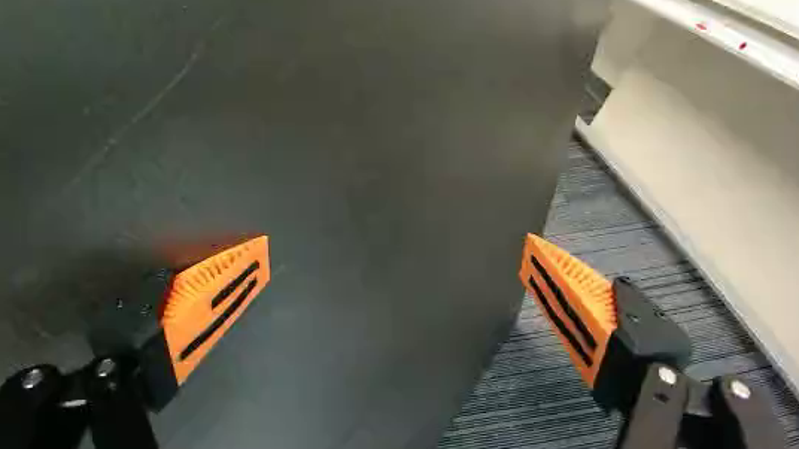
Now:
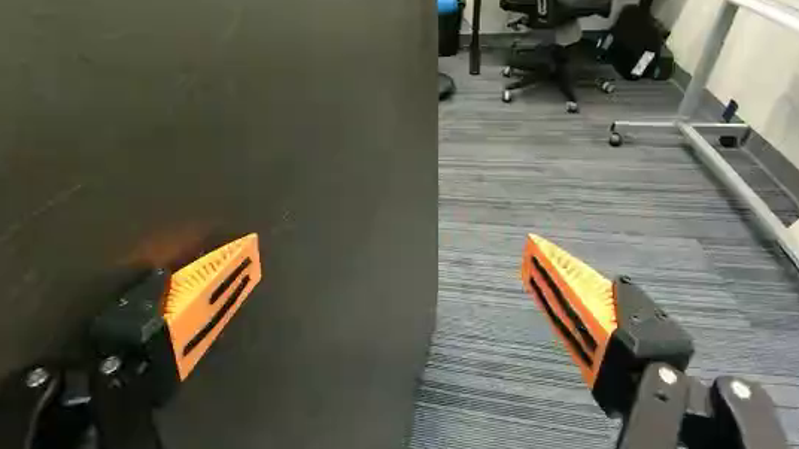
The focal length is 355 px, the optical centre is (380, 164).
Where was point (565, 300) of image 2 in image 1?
on the gripper
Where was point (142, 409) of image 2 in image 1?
on the gripper
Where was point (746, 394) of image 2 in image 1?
on the gripper
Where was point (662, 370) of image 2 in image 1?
on the gripper
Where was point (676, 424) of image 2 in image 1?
on the gripper
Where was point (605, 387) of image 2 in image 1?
on the gripper
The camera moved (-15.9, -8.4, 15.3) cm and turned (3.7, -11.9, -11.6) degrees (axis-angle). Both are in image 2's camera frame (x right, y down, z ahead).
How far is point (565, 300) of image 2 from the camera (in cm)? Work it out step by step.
Match in image 1: it moves with the camera, so can't triangulate
Depth ≈ 14.0 cm
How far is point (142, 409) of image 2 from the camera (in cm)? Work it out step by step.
Match in image 1: it moves with the camera, so can't triangulate
Depth ≈ 9.4 cm
